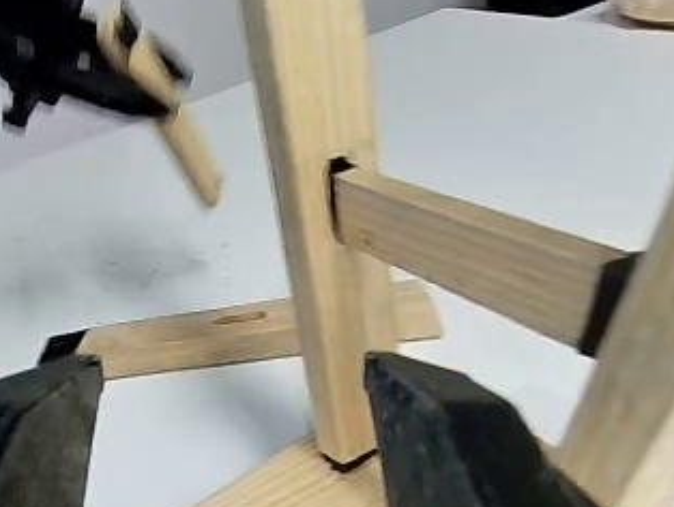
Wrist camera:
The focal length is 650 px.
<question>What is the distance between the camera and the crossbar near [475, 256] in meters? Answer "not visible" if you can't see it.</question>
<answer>approx. 0.176 m</answer>
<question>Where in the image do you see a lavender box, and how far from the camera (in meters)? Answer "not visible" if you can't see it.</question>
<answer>not visible</answer>
